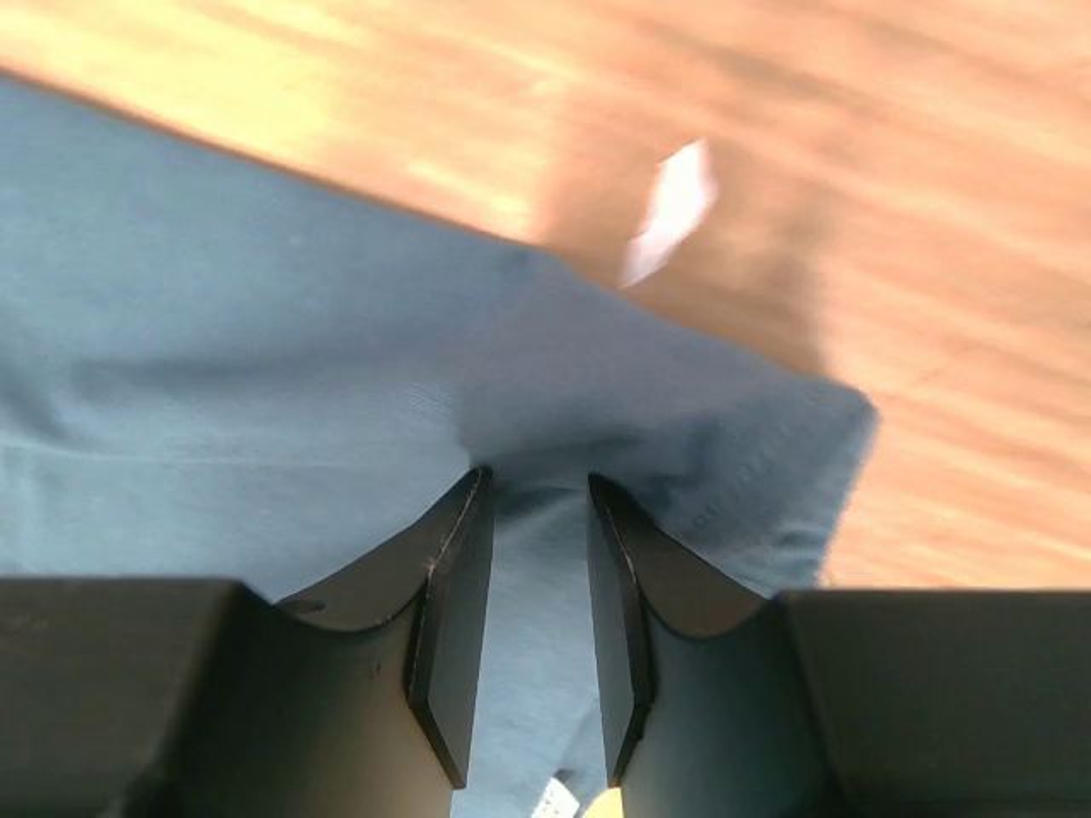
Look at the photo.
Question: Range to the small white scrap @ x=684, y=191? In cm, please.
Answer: roughly 13.3 cm

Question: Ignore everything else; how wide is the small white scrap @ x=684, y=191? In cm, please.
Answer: roughly 1.1 cm

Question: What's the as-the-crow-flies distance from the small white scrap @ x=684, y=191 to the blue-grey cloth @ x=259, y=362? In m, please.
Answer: roughly 0.100 m

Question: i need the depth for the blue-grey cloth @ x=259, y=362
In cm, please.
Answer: roughly 15.1 cm

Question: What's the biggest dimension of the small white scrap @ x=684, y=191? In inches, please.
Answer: roughly 1.1 in

